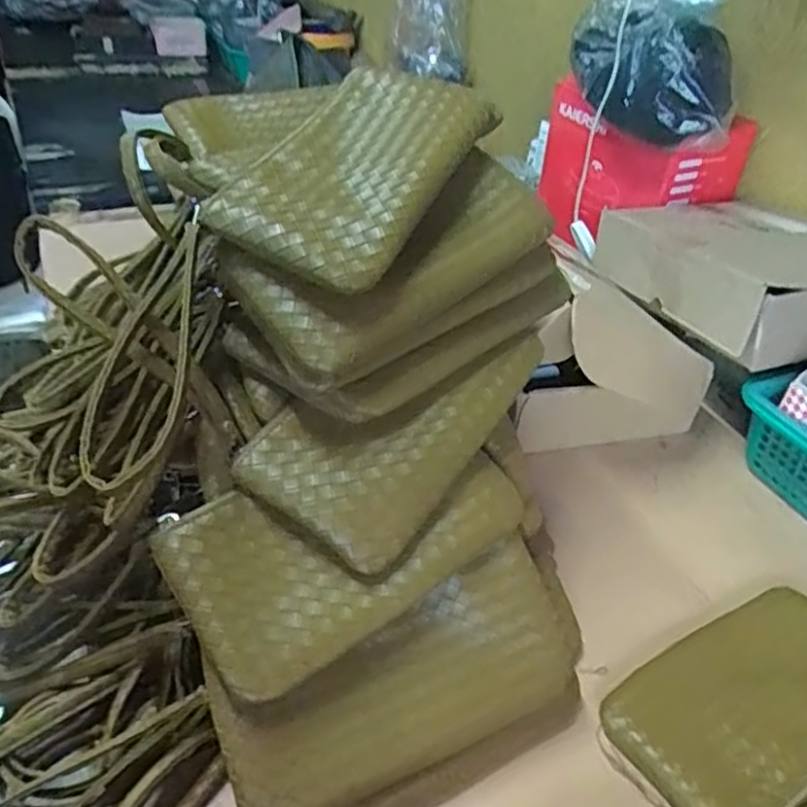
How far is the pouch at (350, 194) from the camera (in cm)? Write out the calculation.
Edges: (415, 75), (271, 264)
Real span: about 14.8 cm
Span in pixels = sqrt((415 - 271)^2 + (264 - 75)^2) = 238 px
Focal length: about 720 px
Depth = focal length * real span / span in pixels = 720 * 14.8 / 238 = 44.8 cm
